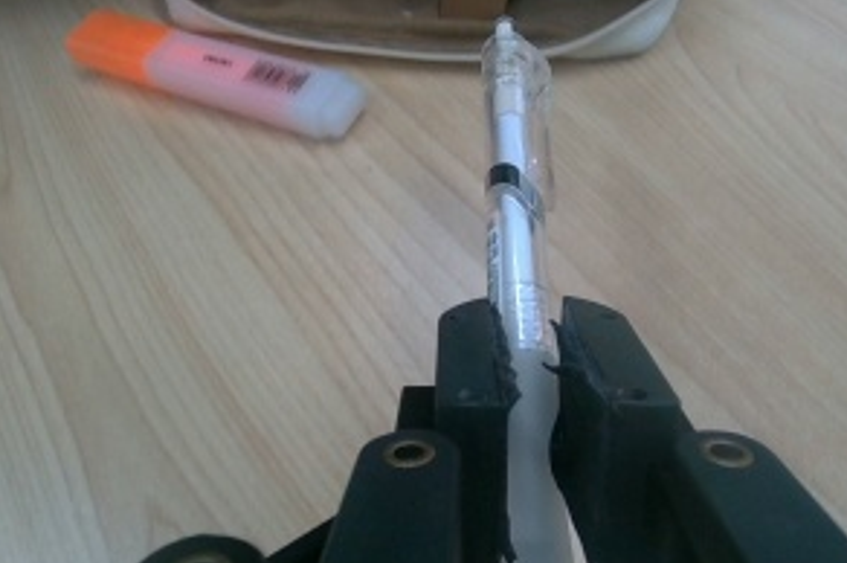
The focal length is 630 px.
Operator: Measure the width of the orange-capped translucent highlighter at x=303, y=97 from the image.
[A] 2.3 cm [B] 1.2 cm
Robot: A
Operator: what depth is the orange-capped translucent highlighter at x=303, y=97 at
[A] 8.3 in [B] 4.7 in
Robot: A
